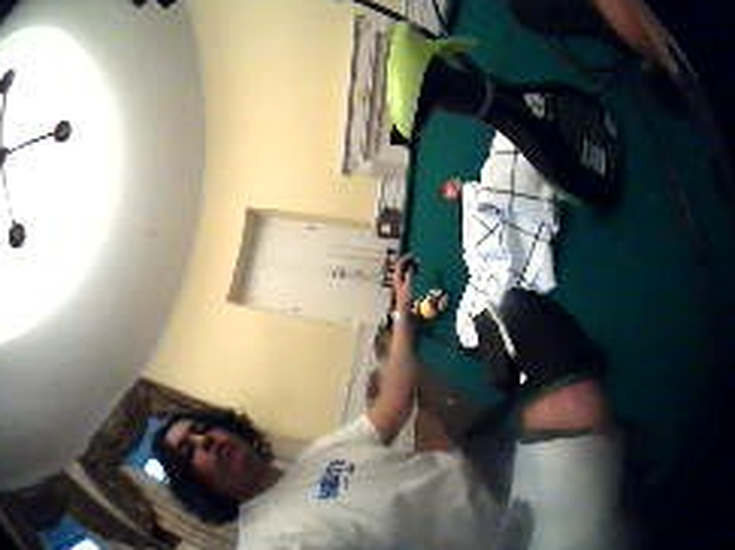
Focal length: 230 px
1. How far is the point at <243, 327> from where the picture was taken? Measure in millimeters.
It's 2899 mm away.
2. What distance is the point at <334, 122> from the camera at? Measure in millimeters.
The depth is 2695 mm.
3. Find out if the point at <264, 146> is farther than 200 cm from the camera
Yes.
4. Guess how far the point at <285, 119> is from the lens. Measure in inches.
Approximately 106.1 in.
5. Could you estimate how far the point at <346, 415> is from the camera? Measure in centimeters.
It's 242.0 cm away.
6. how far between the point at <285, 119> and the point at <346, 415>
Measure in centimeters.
About 386.9 cm, straight-line.
